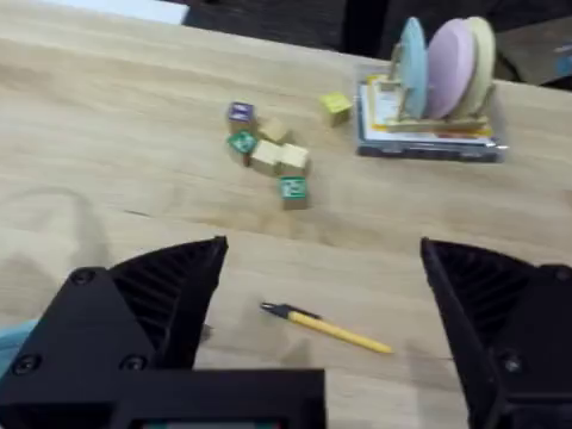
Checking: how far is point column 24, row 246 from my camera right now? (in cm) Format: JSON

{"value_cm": 51}

